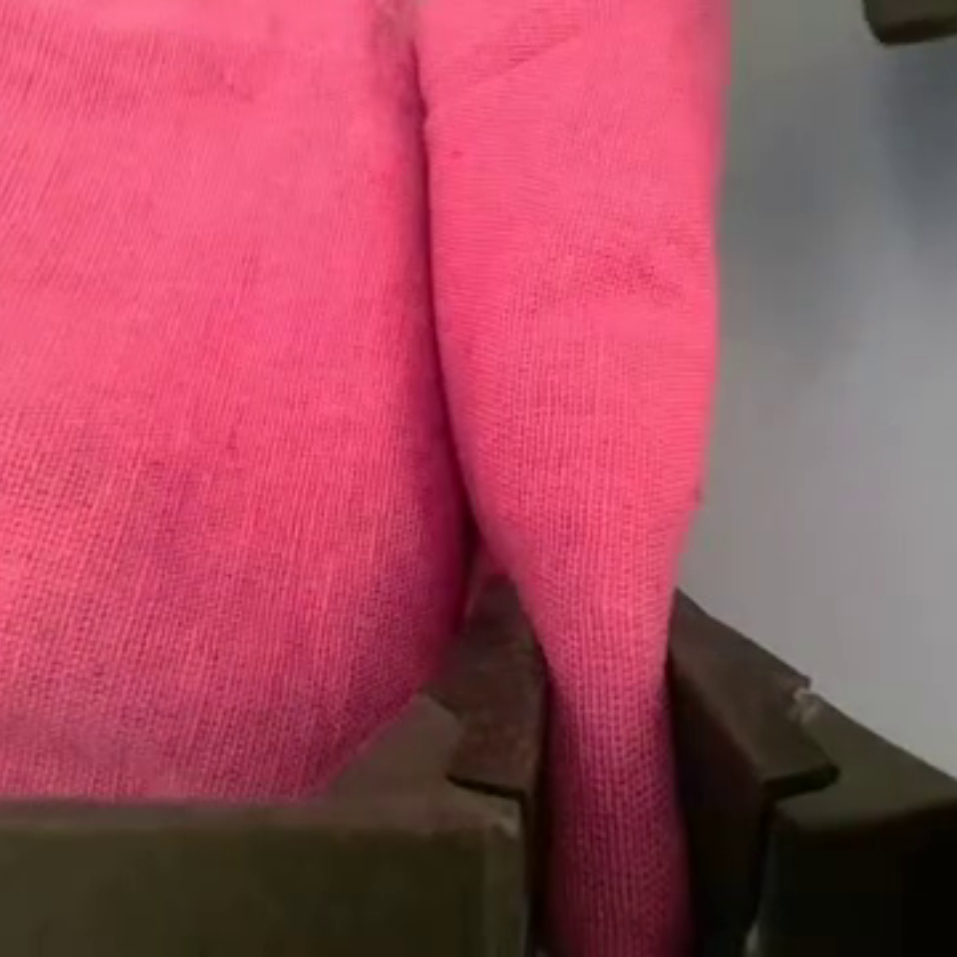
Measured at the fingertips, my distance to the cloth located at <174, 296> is 3 inches.
